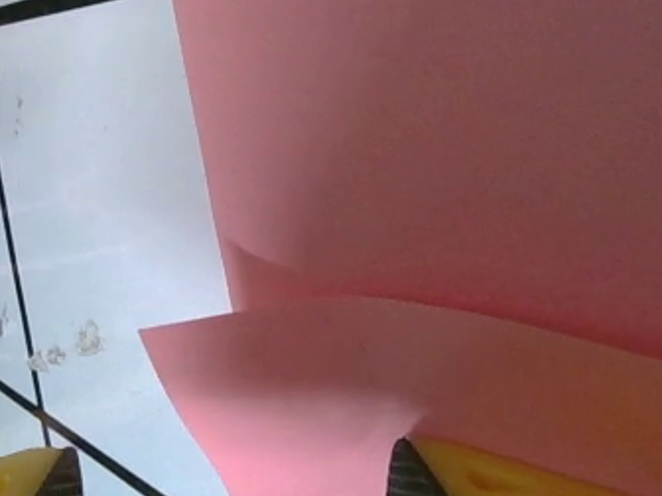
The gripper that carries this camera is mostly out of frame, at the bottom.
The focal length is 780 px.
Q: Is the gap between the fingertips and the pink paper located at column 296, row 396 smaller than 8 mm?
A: no
